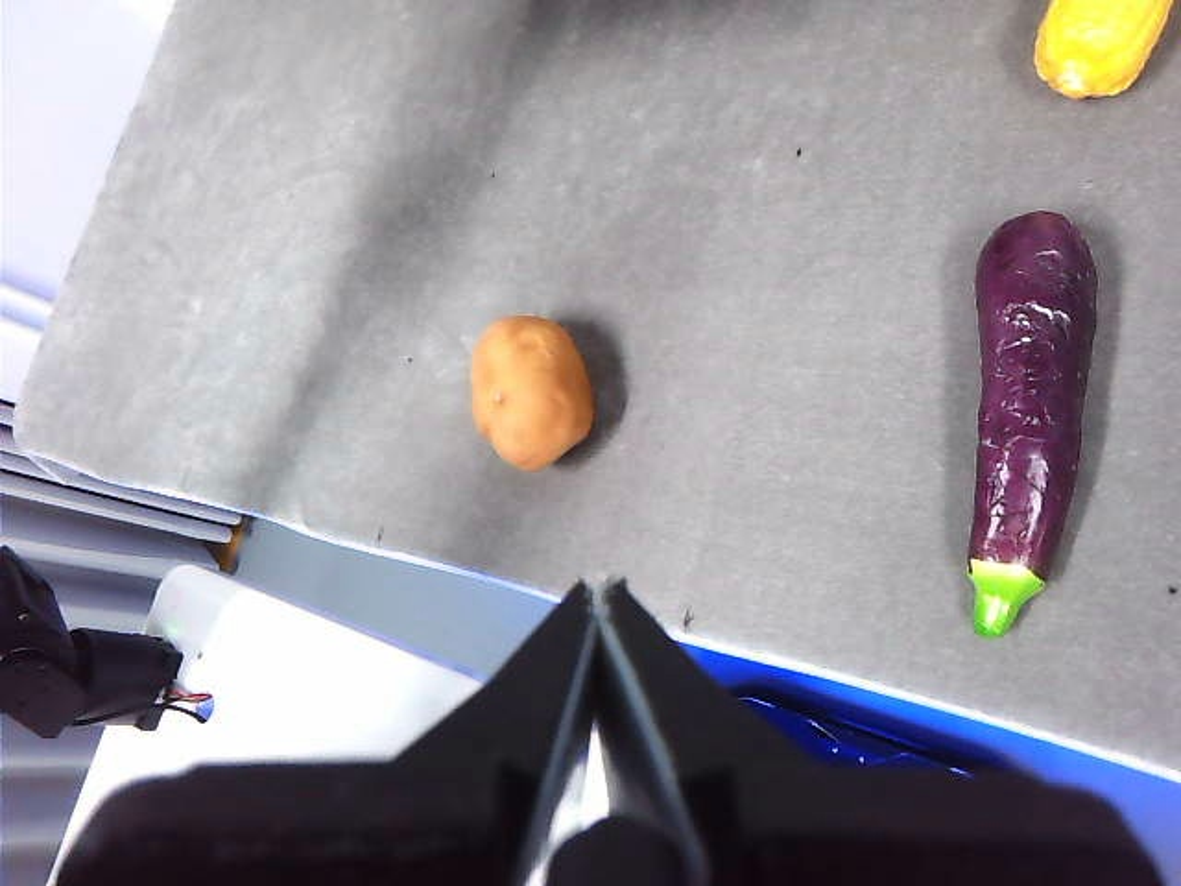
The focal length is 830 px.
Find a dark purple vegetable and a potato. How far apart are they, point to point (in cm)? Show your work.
Dark purple vegetable: pixel (1036, 272), depth ≈ 31.8 cm
Potato: pixel (530, 383), depth ≈ 42.2 cm
Difference in the image plane ≈ 20.5 cm
Depth difference = 42.2 - 31.8 = 10.4 cm
Total distance = sqrt(difference in the image plane^2 + depth difference^2) = sqrt(20.5^2 + 10.4^2) = 23.0 cm
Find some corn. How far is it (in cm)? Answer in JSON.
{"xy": [1097, 45], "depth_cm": 33.7}
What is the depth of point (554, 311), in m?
0.498
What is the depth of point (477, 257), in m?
0.546
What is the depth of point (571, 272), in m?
0.500
